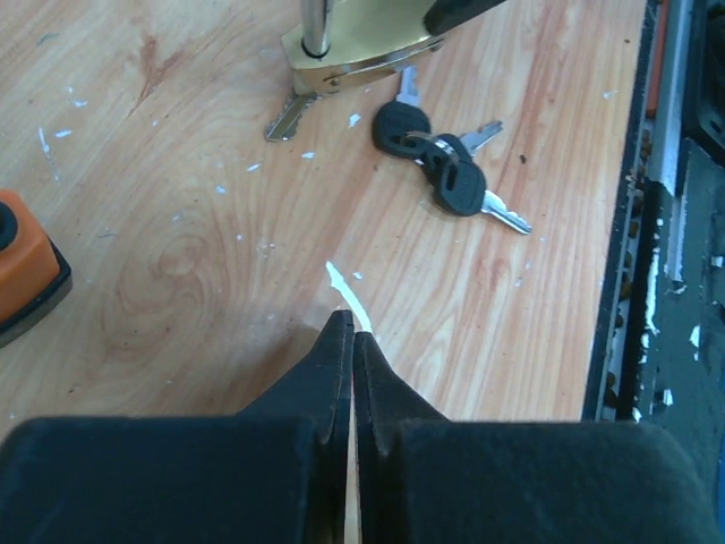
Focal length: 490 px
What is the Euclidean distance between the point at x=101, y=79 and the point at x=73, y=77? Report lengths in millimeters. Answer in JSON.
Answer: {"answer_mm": 7}
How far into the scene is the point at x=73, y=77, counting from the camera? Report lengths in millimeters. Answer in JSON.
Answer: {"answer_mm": 142}
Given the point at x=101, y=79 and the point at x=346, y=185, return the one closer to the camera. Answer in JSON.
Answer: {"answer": "point at x=101, y=79"}
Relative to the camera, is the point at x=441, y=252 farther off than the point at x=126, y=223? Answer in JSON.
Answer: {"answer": true}
